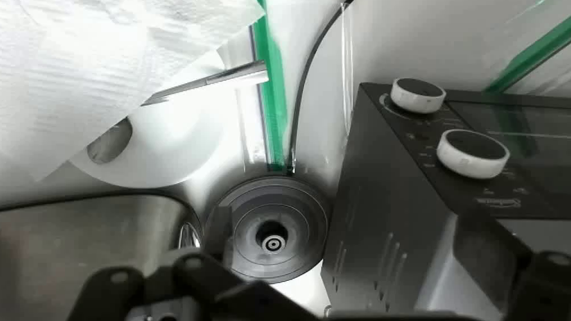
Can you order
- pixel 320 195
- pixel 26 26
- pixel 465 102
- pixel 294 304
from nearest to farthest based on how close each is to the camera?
pixel 294 304, pixel 26 26, pixel 465 102, pixel 320 195

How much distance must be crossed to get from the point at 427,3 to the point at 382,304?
10.43 inches

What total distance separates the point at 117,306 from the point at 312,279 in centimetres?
43.2

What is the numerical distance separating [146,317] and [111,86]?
28.2 centimetres

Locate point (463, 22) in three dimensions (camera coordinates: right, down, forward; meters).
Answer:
(0.164, -0.128, 0.397)

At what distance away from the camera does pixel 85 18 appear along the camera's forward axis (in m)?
0.327

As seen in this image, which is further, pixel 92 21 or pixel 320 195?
pixel 320 195

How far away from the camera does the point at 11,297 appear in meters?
0.299

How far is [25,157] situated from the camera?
36.6 centimetres

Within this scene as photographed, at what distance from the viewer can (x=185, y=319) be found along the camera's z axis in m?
0.113

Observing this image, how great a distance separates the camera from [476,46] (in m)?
0.409

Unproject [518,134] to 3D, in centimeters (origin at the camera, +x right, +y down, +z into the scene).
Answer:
(18.5, -2.0, 34.0)

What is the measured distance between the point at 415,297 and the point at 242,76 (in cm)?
22.9

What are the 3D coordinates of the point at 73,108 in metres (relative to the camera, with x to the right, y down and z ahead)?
(-0.182, -0.044, 0.350)

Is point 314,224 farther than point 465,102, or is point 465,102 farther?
point 314,224

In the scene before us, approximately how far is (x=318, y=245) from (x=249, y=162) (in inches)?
4.83

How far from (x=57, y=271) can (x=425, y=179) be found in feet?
0.933

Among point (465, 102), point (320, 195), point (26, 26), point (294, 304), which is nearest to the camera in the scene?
point (294, 304)

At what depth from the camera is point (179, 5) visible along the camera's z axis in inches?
13.15

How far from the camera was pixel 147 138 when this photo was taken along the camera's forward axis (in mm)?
390

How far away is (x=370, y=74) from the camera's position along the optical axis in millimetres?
404

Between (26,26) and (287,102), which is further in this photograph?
(287,102)

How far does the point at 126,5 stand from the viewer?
0.327 metres
